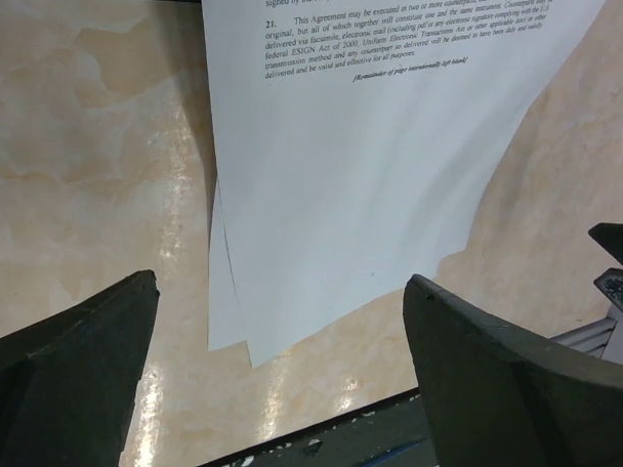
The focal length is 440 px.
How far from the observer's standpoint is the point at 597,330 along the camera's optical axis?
0.738m

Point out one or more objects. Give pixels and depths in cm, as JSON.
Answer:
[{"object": "files", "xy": [367, 167], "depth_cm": 26.9}]

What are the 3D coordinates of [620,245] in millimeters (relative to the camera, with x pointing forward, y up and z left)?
(355, -9, -235)

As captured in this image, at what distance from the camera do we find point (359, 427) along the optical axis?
391mm

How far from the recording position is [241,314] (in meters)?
0.263

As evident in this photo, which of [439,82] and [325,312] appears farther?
[325,312]

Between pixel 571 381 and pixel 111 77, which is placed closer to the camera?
pixel 571 381

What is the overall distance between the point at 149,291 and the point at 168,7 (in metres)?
0.119

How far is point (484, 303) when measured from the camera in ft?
1.507

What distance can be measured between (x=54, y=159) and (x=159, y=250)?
0.065 m

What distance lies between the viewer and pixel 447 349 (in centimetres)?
11.2

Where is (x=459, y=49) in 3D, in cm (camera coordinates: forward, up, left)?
(23.5, 9.6, -7.6)

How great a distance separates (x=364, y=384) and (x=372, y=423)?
0.172 feet

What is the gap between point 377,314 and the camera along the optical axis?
0.351 meters

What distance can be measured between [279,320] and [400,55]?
17.0cm

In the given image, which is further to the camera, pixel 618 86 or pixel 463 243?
pixel 618 86

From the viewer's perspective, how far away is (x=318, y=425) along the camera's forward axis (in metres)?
0.356

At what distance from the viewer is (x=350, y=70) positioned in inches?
8.31
